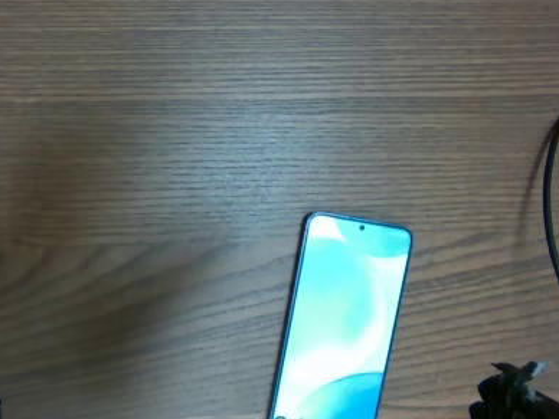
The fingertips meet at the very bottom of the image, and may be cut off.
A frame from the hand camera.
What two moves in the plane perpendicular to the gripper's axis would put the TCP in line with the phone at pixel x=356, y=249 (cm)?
8.6 cm to the right, 6.9 cm down

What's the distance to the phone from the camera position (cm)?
31.0 cm

